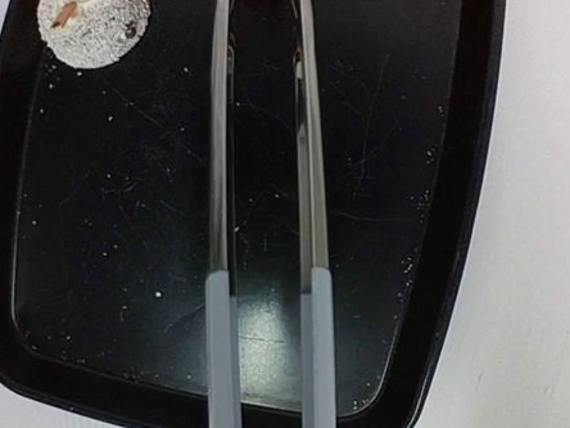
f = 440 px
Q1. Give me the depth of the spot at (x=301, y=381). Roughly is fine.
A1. around 0.22 m

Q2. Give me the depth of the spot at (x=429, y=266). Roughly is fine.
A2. around 0.20 m

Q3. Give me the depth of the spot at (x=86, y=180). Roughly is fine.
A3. around 0.21 m

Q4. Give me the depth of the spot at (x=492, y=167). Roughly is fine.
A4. around 0.21 m

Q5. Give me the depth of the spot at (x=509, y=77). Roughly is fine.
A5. around 0.21 m

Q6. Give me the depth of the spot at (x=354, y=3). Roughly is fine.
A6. around 0.20 m

